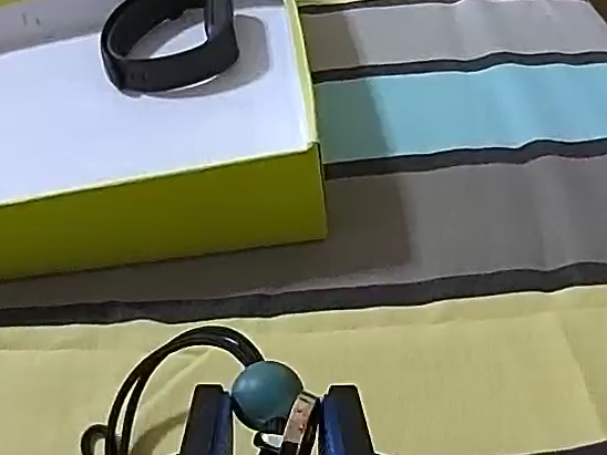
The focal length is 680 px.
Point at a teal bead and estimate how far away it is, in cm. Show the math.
Position in the image: (264, 395)
Edge pixels: (247, 424), (280, 363)
Apparent span = sqrt((280 - 247)^2 + (424 - 363)^2) = 69 px
True span ≈ 1.3 cm
Depth = focal length * true span / apparent span = 680 * 1.3 / 69 = 12.8 cm
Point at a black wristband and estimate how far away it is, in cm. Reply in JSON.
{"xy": [153, 6], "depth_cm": 27.3}
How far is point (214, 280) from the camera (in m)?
0.18
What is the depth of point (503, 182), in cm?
19.5
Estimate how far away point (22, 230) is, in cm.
17.6
